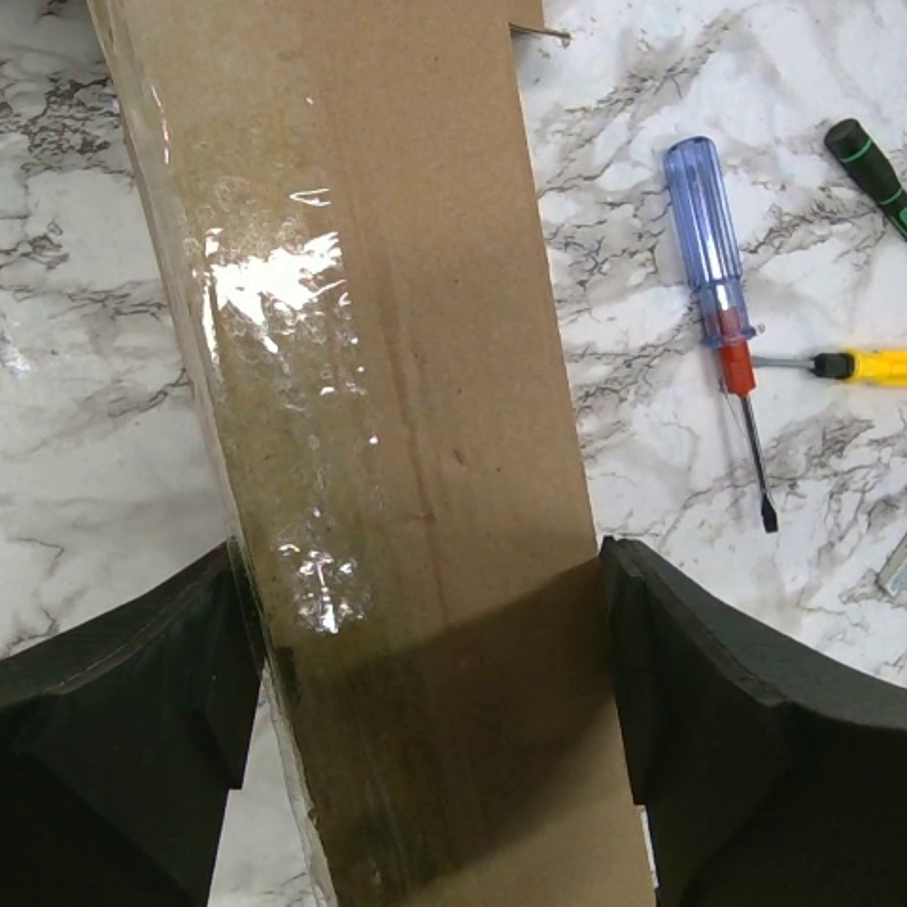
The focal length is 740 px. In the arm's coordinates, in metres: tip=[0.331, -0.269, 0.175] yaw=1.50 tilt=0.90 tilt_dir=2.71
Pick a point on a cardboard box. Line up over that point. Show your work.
Cardboard box: pixel (329, 146)
Going straight down, the gripper lands at: (439, 556)
Offset right in the picture: about -0.027 m
Offset up in the picture: about 0.069 m
Picture right, in the arm's axes = (cos(yaw), sin(yaw)) = (cos(1.50), sin(1.50)) = (0.071, 0.997)
Picture up, in the arm's axes = (-sin(yaw), cos(yaw)) = (-0.997, 0.071)
Move = offset right * picture right + offset up * picture up = -0.027 * (0.071, 0.997) + 0.069 * (-0.997, 0.071) = (-0.071, -0.022) m
New position = tip + move = (0.331, -0.269) + (-0.071, -0.022) = (0.260, -0.291) m
Distance to move = sqrt((-0.071)^2 + (-0.022)^2) = 0.074 m
Lined up already (within 0.02 m)? 0.074 >= 0.02, so no
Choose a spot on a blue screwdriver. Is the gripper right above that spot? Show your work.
Blue screwdriver: pixel (690, 161)
Going straight down, the gripper lands at: (439, 556)
Offset right in the picture: about 0.176 m
Offset up in the picture: about 0.147 m
Picture right, in the arm's axes = (cos(yaw), sin(yaw)) = (cos(1.50), sin(1.50)) = (0.071, 0.997)
Picture up, in the arm's axes = (-sin(yaw), cos(yaw)) = (-0.997, 0.071)
Move = offset right * picture right + offset up * picture up = 0.176 * (0.071, 0.997) + 0.147 * (-0.997, 0.071) = (-0.134, 0.186) m
New position = tip + move = (0.331, -0.269) + (-0.134, 0.186) = (0.197, -0.083) m
Distance to move = sqrt((-0.134)^2 + 0.186^2) = 0.229 m
Lined up (within 0.02 m)? 0.229 >= 0.02, so no
